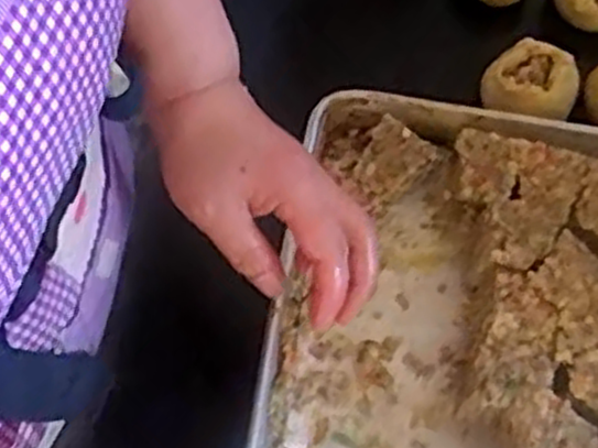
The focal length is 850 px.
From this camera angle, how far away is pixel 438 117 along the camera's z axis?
668mm

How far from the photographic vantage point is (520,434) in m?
0.561

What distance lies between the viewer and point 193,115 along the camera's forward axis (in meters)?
0.424

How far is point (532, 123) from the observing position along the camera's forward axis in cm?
66.2

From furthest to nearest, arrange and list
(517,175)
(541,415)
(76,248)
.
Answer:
(517,175) > (541,415) > (76,248)

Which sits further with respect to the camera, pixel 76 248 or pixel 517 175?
pixel 517 175

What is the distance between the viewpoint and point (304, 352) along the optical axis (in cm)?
60.7

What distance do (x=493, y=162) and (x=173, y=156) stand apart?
299mm

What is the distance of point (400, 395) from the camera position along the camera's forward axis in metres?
0.604

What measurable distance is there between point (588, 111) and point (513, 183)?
0.130m

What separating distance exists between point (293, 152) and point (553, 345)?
255mm

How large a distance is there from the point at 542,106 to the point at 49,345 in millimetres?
458

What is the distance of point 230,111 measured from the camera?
16.94 inches

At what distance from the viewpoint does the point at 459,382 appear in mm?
609

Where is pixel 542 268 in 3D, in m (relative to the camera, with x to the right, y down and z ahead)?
(0.171, 0.030, 0.601)

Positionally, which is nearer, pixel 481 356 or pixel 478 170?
pixel 481 356

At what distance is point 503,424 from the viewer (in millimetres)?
588

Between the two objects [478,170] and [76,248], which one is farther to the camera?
[478,170]

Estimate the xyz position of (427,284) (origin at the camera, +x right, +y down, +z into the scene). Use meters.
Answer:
(0.098, 0.046, 0.650)

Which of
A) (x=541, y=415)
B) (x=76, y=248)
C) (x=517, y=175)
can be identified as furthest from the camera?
(x=517, y=175)

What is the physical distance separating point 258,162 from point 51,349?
0.132 metres

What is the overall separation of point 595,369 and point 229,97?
31.2cm

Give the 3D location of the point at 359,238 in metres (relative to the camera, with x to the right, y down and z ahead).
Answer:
(0.032, 0.007, 0.443)
